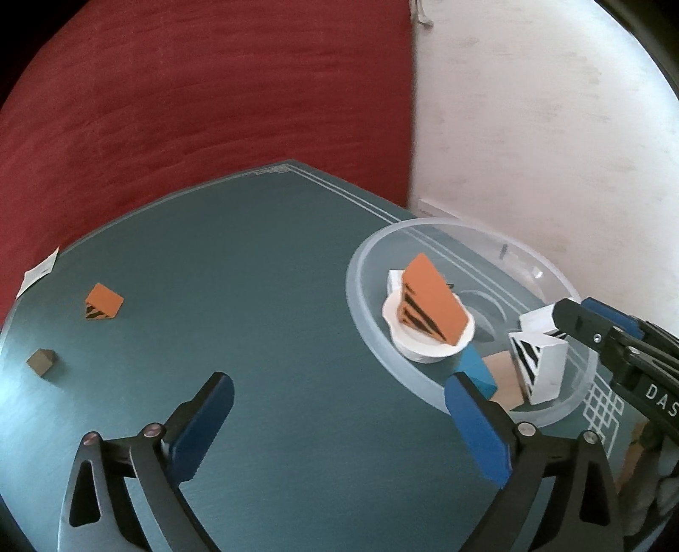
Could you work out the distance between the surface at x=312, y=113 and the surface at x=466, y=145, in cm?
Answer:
51.6 centimeters
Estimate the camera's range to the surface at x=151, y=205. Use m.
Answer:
0.426 meters
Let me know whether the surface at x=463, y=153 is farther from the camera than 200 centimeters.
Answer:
no
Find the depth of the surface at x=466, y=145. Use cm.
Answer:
71.5 centimeters
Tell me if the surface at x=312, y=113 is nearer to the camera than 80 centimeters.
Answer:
yes
